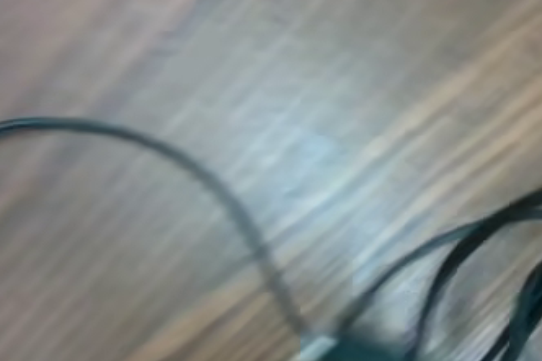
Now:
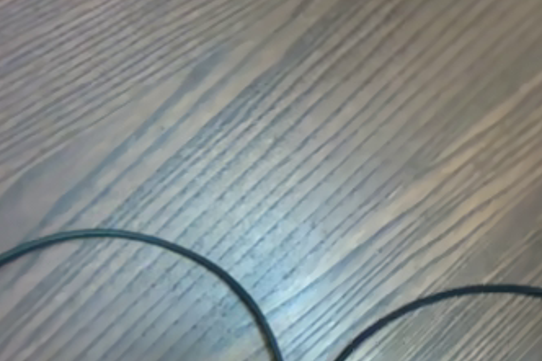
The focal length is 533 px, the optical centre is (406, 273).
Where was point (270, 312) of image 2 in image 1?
[275, 238]
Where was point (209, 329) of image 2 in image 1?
[203, 261]
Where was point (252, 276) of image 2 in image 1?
[250, 195]
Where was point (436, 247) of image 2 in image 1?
[477, 156]
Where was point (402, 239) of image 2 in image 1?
[434, 146]
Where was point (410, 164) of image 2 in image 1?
[444, 49]
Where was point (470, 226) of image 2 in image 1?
[521, 127]
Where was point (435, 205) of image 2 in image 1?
[475, 101]
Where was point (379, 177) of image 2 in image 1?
[404, 67]
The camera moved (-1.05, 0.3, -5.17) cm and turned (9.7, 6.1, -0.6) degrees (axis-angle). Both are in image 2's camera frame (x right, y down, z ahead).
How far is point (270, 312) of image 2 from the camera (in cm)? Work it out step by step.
In image 1: (275, 238)
Lens distortion: small
With the camera's turn undone = (275, 238) rotated by (-9.7, -6.1, 0.6) degrees = (212, 327)
Parallax in x = 212 − 270 = -58 px
Pixels from centre = 212 − 406 = -194 px
Depth = (focal length × move right − pixels from centre × move ahead) ÷ parallax = (533 × (-1.05) − (-194) × (-5.17)) ÷ (-58) = (-559.65 − 1002.98) ÷ (-58) = -1562.63 ÷ (-58) = 26.9 cm
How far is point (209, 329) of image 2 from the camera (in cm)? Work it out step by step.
In image 1: (203, 261)
Lens distortion: small
With the camera's turn undone = (203, 261) rotated by (-9.7, -6.1, 0.6) degrees = (132, 351)
Parallax in x = 132 − 209 = -77 px
Pixels from centre = 132 − 406 = -274 px
Depth = (focal length × move right − pixels from centre × move ahead) ÷ parallax = (533 × (-1.05) − (-274) × (-5.17)) ÷ (-77) = (-559.65 − 1416.58) ÷ (-77) = -1976.23 ÷ (-77) = 25.7 cm
